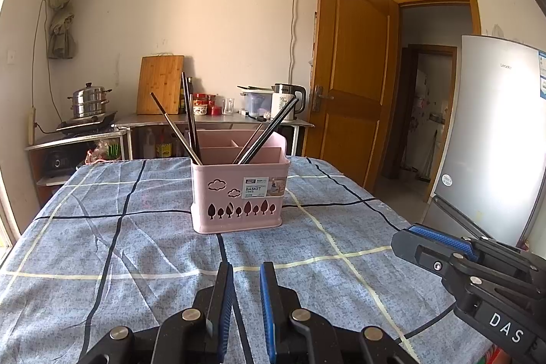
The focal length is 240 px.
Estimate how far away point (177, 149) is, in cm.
159.9
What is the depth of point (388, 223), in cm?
41.3
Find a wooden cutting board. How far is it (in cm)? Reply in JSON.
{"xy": [160, 72], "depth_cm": 137.0}
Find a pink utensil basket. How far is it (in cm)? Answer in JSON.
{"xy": [235, 197], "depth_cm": 35.1}
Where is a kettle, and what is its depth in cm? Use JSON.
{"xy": [282, 92], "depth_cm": 128.0}
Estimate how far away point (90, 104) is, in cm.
110.8
